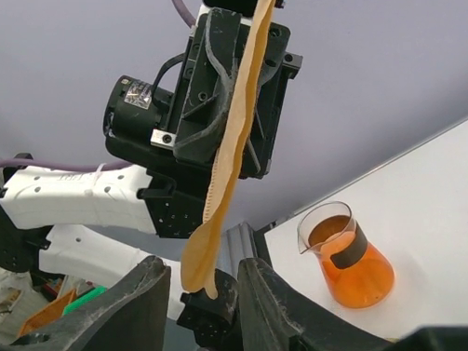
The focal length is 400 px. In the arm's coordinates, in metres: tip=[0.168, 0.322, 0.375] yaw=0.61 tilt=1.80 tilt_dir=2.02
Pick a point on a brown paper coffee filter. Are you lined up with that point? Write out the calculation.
Brown paper coffee filter: pixel (200, 251)
Spot straight below the gripper: below the image
Offset right in the image ≈ -0.003 m
Offset up in the image ≈ 0.012 m
Image right, in the arm's axes = (cos(yaw), sin(yaw)) = (cos(0.61), sin(0.61)) = (0.820, 0.573)
Image up, in the arm's axes = (-sin(yaw), cos(yaw)) = (-0.573, 0.820)
Move = offset right × image right + offset up × image up = -0.003 × (0.820, 0.573) + 0.012 × (-0.573, 0.820) = (-0.009, 0.008) m
Goal = tip + move = (0.168, 0.322) + (-0.009, 0.008) = (0.159, 0.330) m
Length of the move = √((-0.009)² + 0.008²) = 0.012 m
Lined up (within 0.02 m)? 0.012 < 0.02, so yes
